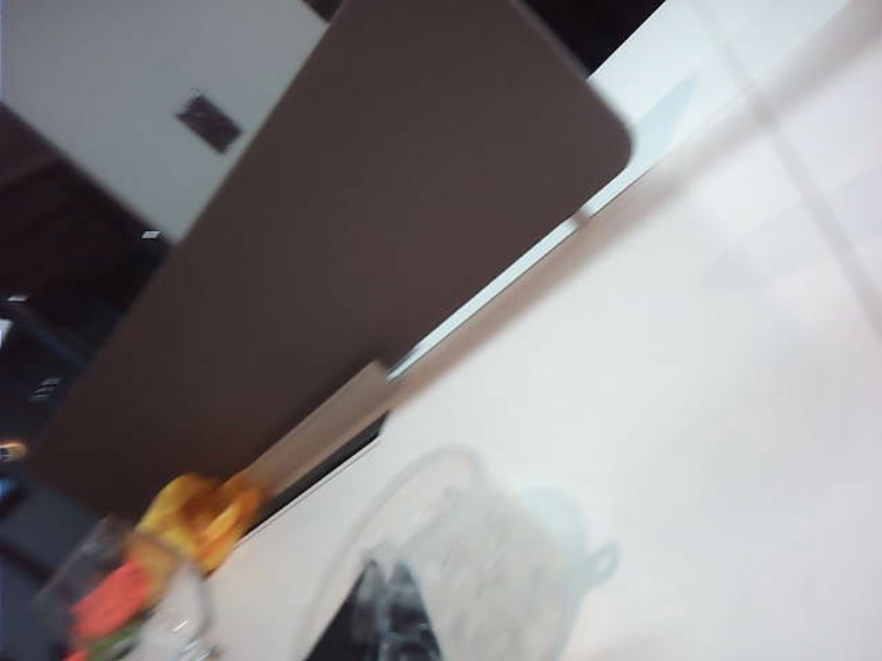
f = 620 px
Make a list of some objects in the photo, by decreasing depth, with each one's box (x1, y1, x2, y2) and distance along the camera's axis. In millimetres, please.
yellow plastic bag: [138, 474, 265, 573]; 1008 mm
dark grey divider panel: [34, 0, 628, 515]; 684 mm

